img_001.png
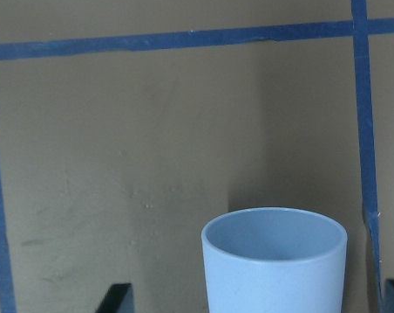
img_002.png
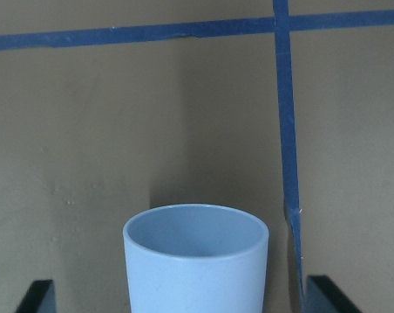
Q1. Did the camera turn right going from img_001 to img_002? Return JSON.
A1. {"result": "yes"}

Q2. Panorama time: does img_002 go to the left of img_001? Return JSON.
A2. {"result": "no"}

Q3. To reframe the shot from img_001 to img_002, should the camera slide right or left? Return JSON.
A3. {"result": "right"}

